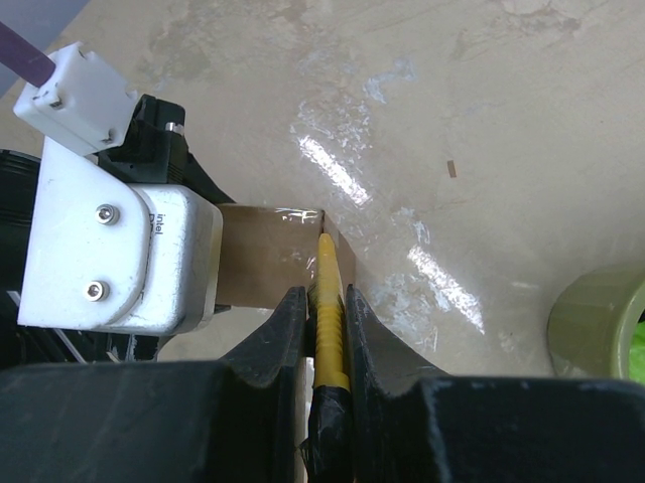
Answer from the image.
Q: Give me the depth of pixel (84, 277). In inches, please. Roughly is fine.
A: Around 4in
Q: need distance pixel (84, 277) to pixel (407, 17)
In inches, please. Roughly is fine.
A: Around 17in
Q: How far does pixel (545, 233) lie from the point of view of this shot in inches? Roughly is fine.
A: Around 15in
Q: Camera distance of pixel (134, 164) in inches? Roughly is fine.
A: Around 4in
